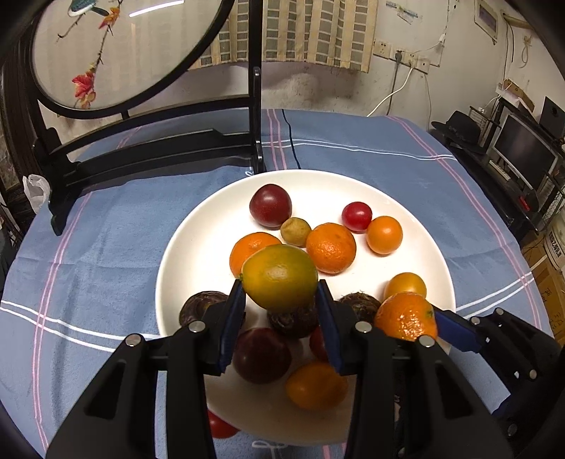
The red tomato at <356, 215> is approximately 32 millimetres in width.
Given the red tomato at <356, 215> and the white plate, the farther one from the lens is the red tomato.
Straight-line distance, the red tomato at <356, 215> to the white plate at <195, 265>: 159 millimetres.
